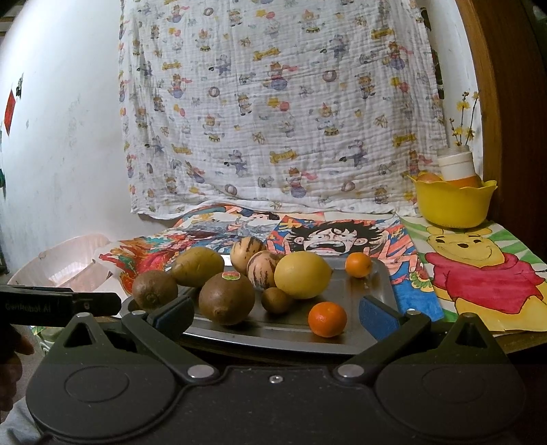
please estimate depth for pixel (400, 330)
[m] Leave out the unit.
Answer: 0.073
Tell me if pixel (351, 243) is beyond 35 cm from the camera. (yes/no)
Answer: Yes
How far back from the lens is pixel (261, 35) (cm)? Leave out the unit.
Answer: 53.5
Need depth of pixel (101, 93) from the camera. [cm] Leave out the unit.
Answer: 73.7
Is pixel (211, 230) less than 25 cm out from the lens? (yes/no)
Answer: No
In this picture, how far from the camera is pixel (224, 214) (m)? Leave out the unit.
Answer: 0.658
